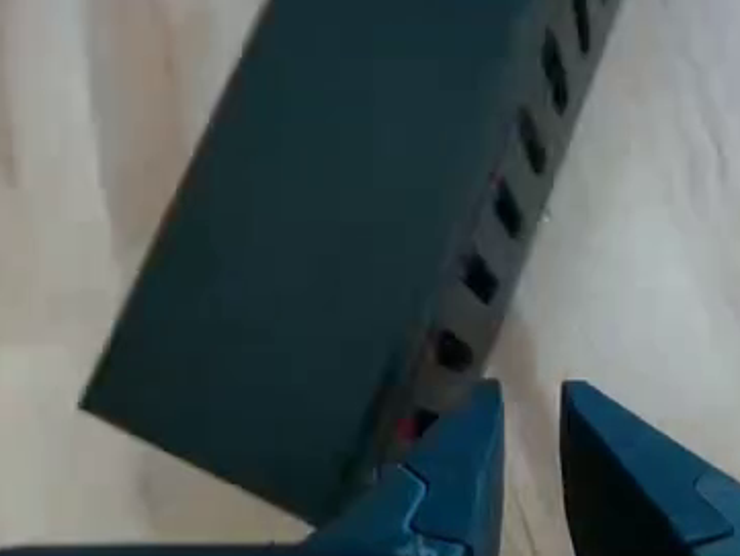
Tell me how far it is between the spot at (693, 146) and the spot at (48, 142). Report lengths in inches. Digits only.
7.4

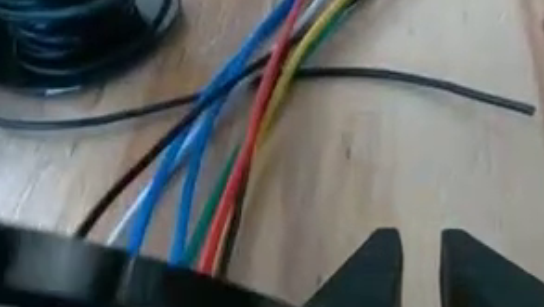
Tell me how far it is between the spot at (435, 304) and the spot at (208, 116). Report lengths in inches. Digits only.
3.2

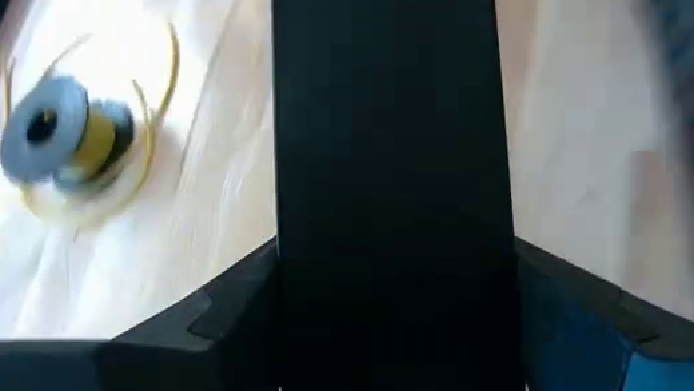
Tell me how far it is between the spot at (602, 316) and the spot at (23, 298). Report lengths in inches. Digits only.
12.4

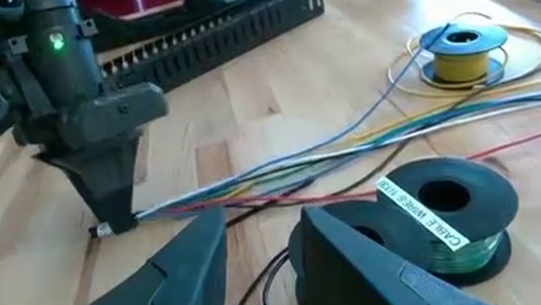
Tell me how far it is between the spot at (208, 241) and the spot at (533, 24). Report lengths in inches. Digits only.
19.3

